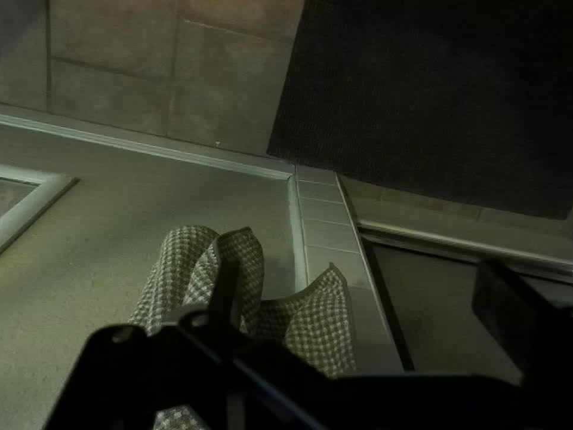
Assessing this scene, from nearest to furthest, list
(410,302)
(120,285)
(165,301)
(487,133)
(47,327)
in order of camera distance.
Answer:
(165,301) < (47,327) < (120,285) < (410,302) < (487,133)

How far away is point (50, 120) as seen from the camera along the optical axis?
1.073 metres

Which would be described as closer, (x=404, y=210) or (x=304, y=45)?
(x=304, y=45)

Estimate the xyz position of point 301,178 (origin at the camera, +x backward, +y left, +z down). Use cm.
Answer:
(-115.6, -3.8, -9.5)

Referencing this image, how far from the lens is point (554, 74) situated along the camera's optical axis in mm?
1066

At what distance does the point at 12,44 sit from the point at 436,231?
3.861 ft

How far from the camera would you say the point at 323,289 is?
0.491m

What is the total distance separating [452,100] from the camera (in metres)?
1.106

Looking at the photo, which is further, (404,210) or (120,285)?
(404,210)

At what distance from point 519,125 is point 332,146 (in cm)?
47.9

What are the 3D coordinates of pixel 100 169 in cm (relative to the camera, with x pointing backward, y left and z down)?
(-93.4, 39.9, -9.7)

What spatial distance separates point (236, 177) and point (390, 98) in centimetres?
43.5

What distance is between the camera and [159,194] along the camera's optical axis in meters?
0.904

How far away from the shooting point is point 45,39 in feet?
3.339

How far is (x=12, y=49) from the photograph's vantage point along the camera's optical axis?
1027 millimetres

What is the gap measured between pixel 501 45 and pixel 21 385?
1126 mm

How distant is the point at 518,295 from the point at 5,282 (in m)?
0.627

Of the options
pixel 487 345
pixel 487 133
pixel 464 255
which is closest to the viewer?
pixel 487 345

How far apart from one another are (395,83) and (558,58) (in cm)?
37.7

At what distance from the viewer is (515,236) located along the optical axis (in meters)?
1.286

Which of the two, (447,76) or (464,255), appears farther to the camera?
(464,255)

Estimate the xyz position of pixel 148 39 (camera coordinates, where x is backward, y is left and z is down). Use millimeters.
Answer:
(-1023, 322, -411)

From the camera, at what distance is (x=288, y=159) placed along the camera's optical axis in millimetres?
1200
